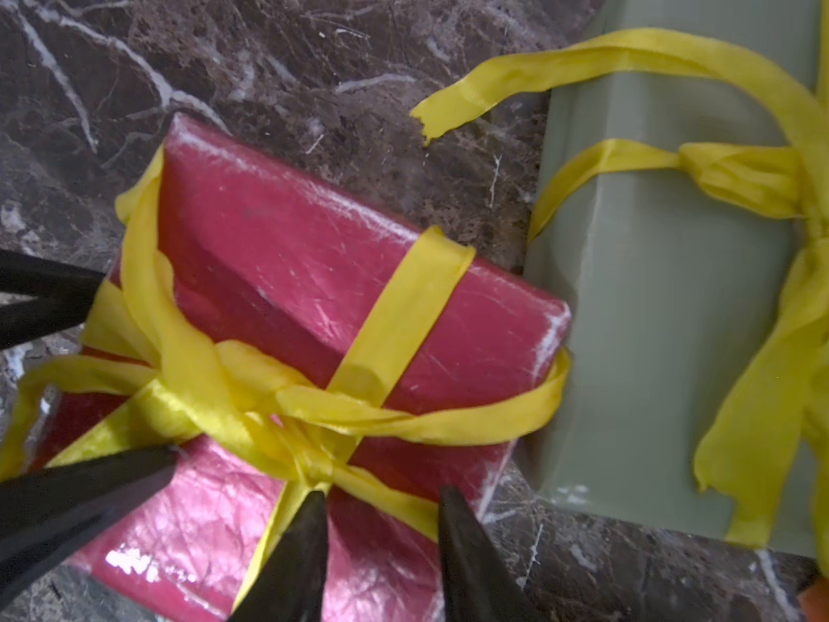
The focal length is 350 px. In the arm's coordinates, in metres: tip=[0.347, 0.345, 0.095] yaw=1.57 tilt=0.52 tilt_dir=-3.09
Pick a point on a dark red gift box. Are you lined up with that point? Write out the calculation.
Dark red gift box: at (285, 255)
Where the gripper would land: (383, 502)
Offset right in the image ~ -0.029 m
Offset up in the image ~ 0.065 m
Image right, in the arm's axes = (cos(yaw), sin(yaw)) = (cos(1.57), sin(1.57)) = (0.001, 1.000)
Image up, in the arm's axes = (-sin(yaw), cos(yaw)) = (-1.000, 0.001)
Move = offset right * image right + offset up * image up = -0.029 * (0.001, 1.000) + 0.065 * (-1.000, 0.001) = (-0.065, -0.029) m
Target = tip + move = (0.347, 0.345) + (-0.065, -0.029) = (0.282, 0.316) m
Length of the move = sqrt((-0.065)**2 + (-0.029)**2) = 0.071 m
Lined up (within 0.02 m)? 0.071 >= 0.02, so no
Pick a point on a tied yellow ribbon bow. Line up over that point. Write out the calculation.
Tied yellow ribbon bow: at (752, 452)
Where the gripper would land: (383, 502)
Offset right in the image ~ 0.107 m
Offset up in the image ~ 0.013 m
Image right, in the arm's axes = (cos(yaw), sin(yaw)) = (cos(1.57), sin(1.57)) = (0.001, 1.000)
Image up, in the arm's axes = (-sin(yaw), cos(yaw)) = (-1.000, 0.001)
Move = offset right * image right + offset up * image up = 0.107 * (0.001, 1.000) + 0.013 * (-1.000, 0.001) = (-0.013, 0.107) m
Target = tip + move = (0.347, 0.345) + (-0.013, 0.107) = (0.334, 0.452) m
Length of the move = sqrt((-0.013)**2 + 0.107**2) = 0.108 m
Lined up before moving (within 0.02 m)? 0.108 >= 0.02, so no
